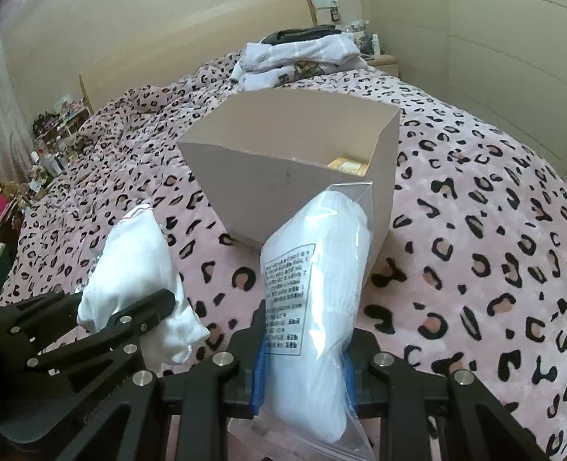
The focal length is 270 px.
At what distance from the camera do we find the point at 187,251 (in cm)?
38.5

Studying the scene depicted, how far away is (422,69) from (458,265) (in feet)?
4.823

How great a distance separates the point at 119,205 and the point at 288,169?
1.807 ft

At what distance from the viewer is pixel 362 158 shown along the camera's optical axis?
0.275m

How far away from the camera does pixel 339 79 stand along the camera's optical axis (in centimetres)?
81.9

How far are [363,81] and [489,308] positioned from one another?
78.2 cm

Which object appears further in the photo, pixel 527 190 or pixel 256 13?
pixel 256 13

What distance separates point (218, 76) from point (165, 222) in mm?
965

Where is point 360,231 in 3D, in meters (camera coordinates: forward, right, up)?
(0.101, 0.030, 0.000)

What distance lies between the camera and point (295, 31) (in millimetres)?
840

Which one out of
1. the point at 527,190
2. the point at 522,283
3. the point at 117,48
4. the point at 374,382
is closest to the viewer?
the point at 374,382

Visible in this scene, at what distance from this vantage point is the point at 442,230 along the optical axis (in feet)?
1.010

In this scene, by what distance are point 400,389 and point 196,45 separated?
73.13 inches

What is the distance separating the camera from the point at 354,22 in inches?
57.60

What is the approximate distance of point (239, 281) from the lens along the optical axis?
32.4cm

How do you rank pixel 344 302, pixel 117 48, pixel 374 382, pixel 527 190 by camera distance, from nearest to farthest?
pixel 374 382 < pixel 344 302 < pixel 527 190 < pixel 117 48

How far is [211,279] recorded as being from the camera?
335mm

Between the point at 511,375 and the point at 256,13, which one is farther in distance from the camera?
the point at 256,13

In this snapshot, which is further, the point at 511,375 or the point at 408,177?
the point at 408,177

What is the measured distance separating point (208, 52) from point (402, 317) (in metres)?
1.770

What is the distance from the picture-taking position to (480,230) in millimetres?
293

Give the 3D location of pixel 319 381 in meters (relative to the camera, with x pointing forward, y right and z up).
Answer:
(0.075, 0.011, -0.048)

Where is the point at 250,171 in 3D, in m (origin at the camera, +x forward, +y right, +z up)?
(0.218, -0.027, 0.048)
